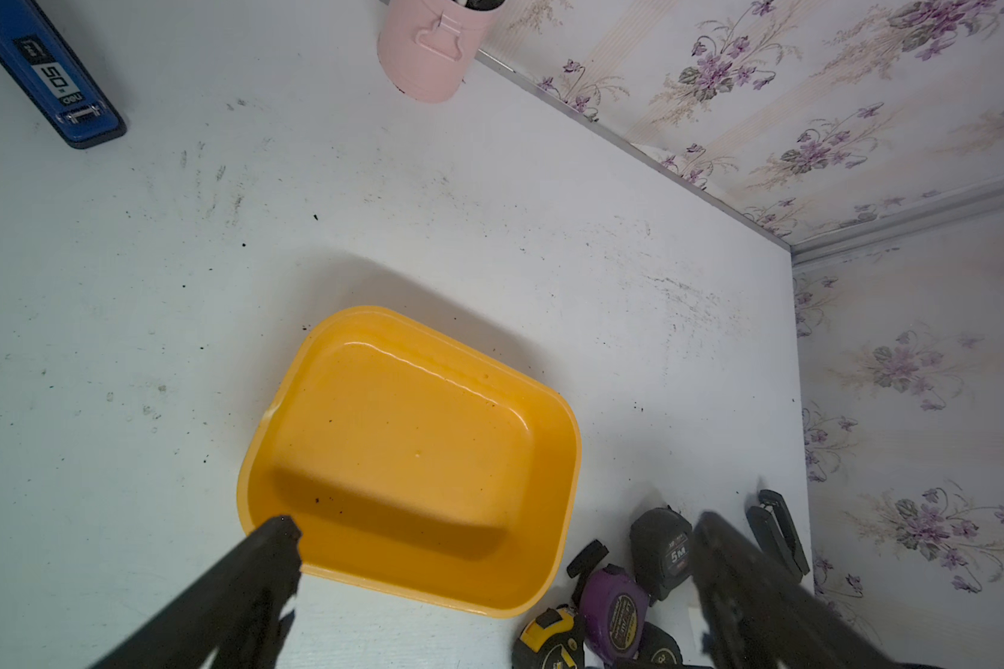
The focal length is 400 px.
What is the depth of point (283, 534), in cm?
8.9
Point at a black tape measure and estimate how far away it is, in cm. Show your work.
Location: (547, 645)
Edge pixels: (518, 636), (584, 636)
Size in the image = 584 − 518 = 66 px
Real size ≈ 6.1 cm
Distance = focal length × real size ÷ size in the image = 400 × 6.1 ÷ 66 = 37.0 cm
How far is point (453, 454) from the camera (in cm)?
36.4
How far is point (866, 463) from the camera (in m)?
0.628
